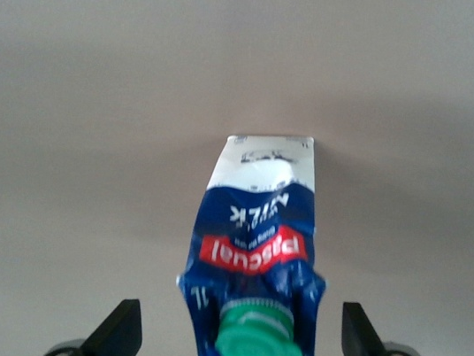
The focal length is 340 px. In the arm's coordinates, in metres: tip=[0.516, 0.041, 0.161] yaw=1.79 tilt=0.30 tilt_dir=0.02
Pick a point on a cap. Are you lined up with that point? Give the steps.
Cap: pixel (257, 336)
Spot straight below the gripper: (245, 310)
Offset right in the picture ≈ 0.009 m
Offset up in the picture ≈ 0.018 m (measured parallel to the ground, though from here the point appears below the landing spot)
Picture right, in the arm's axes = (cos(yaw), sin(yaw)) = (cos(1.79), sin(1.79)) = (-0.217, 0.976)
Picture up, in the arm's axes = (-sin(yaw), cos(yaw)) = (-0.976, -0.217)
Move = offset right × picture right + offset up × picture up = 0.009 × (-0.217, 0.976) + 0.018 × (-0.976, -0.217) = (-0.020, 0.005) m
New position = tip + move = (0.516, 0.041) + (-0.020, 0.005) = (0.496, 0.046) m
Length of the move = √((-0.020)² + 0.005²) = 0.021 m
Lined up (within 0.02 m)? 0.021 ≥ 0.02, so no
